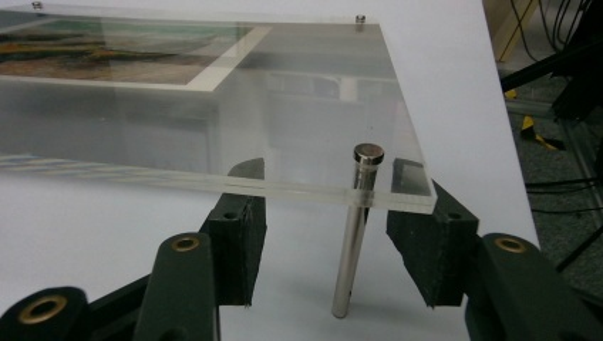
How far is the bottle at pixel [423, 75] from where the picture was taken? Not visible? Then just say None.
None

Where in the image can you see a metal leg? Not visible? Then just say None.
[351, 256]

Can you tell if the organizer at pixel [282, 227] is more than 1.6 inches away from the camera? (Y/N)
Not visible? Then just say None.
None

